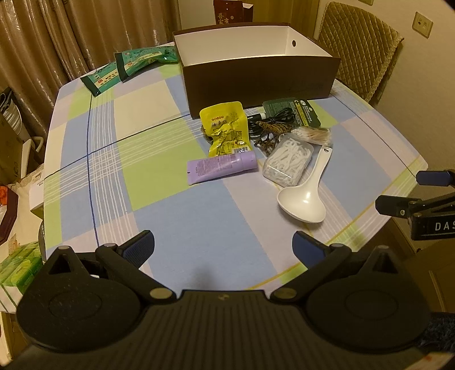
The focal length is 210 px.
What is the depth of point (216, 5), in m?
0.501
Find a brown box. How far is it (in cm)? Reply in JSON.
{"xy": [250, 64], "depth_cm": 33.1}
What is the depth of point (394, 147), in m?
0.360
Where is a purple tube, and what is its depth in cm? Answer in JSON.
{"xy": [215, 167], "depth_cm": 31.8}
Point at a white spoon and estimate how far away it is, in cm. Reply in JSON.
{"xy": [301, 201], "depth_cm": 28.4}
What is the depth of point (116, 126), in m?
0.407
